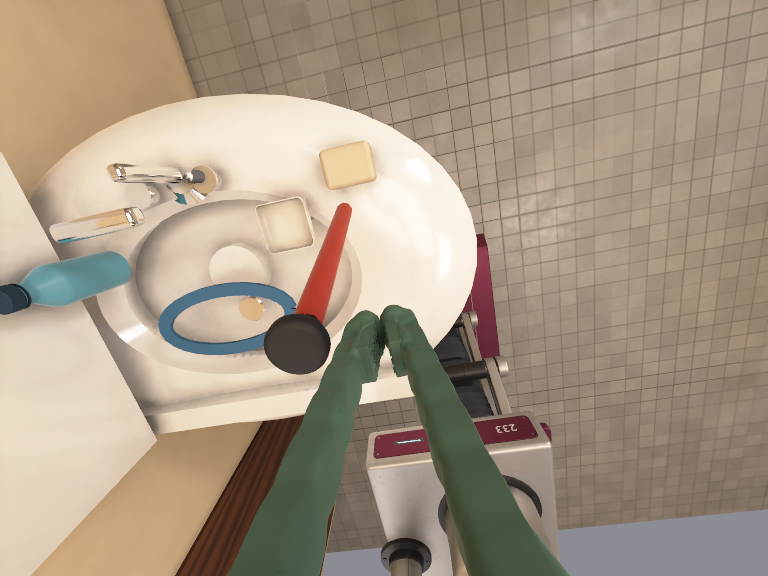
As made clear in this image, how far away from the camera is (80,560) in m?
0.614

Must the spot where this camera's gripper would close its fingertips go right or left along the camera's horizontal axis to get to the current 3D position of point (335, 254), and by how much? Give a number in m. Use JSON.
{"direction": "left", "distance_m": 0.041}

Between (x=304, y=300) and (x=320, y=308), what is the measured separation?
0.012 meters

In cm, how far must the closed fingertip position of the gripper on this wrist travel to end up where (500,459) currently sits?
43.0

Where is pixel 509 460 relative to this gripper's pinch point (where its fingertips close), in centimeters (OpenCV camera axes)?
(19.5, 24.3, 30.7)

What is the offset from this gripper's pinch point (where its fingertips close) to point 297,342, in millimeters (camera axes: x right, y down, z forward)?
(-45, 6, -7)

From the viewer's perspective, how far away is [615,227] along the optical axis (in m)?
1.391

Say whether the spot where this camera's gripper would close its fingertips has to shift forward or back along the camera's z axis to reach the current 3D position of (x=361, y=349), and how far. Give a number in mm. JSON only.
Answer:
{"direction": "back", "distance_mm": 37}

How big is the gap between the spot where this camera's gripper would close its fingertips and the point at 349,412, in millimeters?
70

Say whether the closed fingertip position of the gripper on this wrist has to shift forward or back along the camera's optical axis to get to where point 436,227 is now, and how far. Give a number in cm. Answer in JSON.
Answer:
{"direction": "forward", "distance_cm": 37.4}

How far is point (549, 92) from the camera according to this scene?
4.065ft

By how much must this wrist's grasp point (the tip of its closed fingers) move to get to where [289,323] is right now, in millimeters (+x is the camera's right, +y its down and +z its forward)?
(-48, -5, -10)

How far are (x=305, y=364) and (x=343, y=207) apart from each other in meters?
0.241

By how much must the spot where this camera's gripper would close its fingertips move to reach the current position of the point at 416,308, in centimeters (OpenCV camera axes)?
(6.3, 1.6, 41.8)

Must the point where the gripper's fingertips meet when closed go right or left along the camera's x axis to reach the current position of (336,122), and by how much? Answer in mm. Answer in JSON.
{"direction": "left", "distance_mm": 78}

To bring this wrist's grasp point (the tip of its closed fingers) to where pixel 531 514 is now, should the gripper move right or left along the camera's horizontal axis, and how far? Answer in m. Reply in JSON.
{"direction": "right", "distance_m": 0.216}

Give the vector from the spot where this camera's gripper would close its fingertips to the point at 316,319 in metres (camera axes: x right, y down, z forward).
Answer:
(-0.040, -0.004, 0.015)

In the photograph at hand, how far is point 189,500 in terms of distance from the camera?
891 millimetres

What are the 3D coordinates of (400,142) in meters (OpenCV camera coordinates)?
(0.028, -0.250, 0.532)

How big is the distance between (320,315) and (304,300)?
1.6 centimetres
